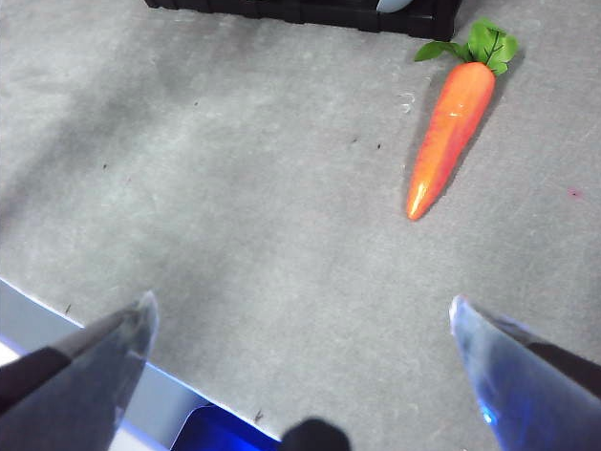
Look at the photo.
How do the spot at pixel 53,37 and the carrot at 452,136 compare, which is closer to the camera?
carrot at 452,136

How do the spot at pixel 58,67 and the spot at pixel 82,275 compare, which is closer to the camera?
spot at pixel 82,275

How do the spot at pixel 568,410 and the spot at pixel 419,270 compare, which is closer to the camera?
spot at pixel 568,410

